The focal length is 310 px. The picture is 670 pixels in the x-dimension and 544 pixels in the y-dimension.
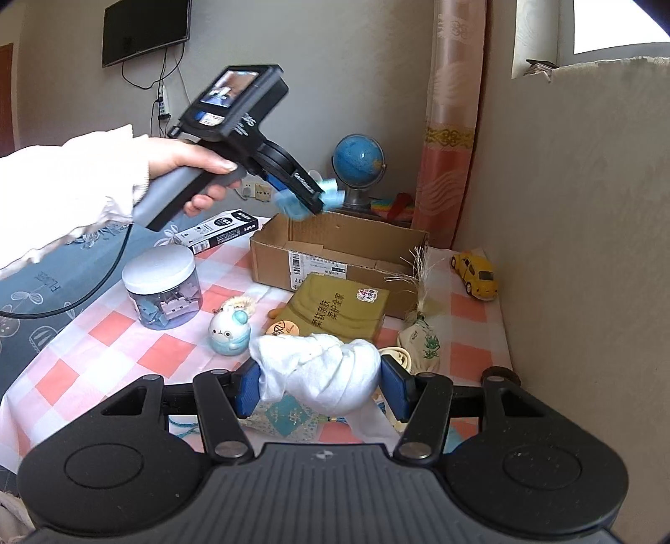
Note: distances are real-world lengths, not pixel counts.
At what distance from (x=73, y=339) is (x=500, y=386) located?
0.46 meters

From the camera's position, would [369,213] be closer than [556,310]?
No

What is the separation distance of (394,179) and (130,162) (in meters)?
1.23

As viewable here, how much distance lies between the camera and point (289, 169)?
27.4cm

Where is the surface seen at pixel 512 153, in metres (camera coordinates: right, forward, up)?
(0.340, 0.454, 0.243)

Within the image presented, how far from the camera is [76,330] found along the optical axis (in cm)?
33.0

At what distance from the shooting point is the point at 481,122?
716 millimetres

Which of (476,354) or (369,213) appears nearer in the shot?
(476,354)

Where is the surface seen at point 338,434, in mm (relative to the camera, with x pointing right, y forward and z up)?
(12, 256, -131)

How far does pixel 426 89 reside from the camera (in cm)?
102.9

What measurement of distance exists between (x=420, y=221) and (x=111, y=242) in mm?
914

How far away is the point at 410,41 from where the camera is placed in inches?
36.39

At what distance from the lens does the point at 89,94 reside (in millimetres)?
1350

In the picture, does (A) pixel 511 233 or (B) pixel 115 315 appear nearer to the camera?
(B) pixel 115 315

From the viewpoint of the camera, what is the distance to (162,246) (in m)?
0.38

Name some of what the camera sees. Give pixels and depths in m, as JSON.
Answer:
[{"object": "checked worktop", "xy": [105, 335], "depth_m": 0.333}, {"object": "tissue pack", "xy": [335, 312], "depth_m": 0.303}, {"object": "yellow toy car", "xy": [475, 274], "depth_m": 0.432}]

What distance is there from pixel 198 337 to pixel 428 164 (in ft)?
2.58

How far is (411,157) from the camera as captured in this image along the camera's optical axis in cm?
120.8
